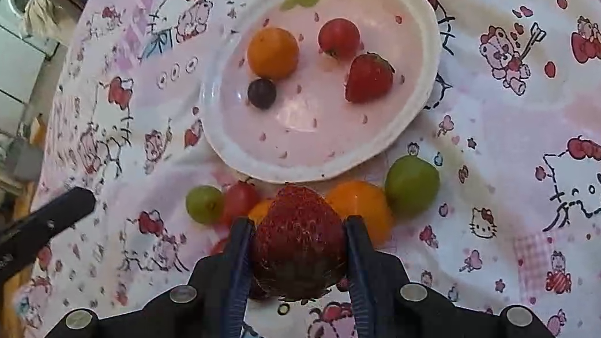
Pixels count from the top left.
**Question:** To move the bigger green fruit at <412, 184> toward the frame edge it is already nearest, should the wrist yaw right or left?
**Answer:** left

**Question:** From the camera's view, does putting your hand on the left side of the bigger green fruit at <412, 184> and pushing move the bigger green fruit at <412, 184> toward the dark grape at <262, 92>?
**Answer:** no

**Question:** With a dark bar growing down from the image's top, would the dark grape at <262, 92> stay uncovered longer than the large strawberry at <299, 244>?
**Answer:** no

